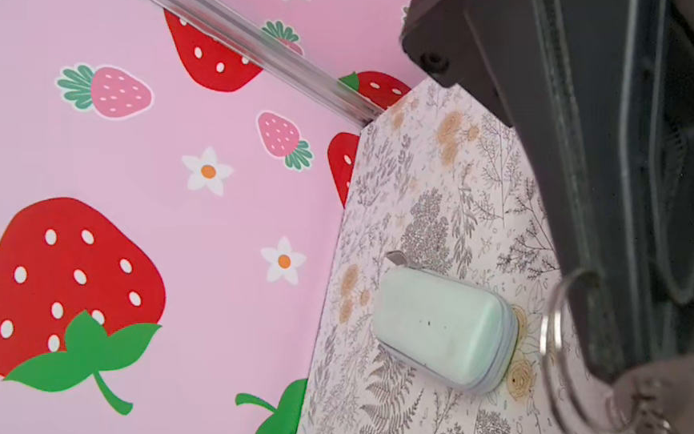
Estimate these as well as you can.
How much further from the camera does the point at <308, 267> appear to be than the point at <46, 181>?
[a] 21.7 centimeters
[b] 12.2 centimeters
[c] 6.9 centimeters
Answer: [b]
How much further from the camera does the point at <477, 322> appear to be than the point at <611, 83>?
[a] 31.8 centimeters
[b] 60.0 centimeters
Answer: [a]
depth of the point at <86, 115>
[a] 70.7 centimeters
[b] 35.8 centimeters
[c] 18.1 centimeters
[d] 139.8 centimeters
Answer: [a]
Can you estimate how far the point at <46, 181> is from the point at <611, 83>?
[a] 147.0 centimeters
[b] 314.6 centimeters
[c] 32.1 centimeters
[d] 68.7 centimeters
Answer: [d]
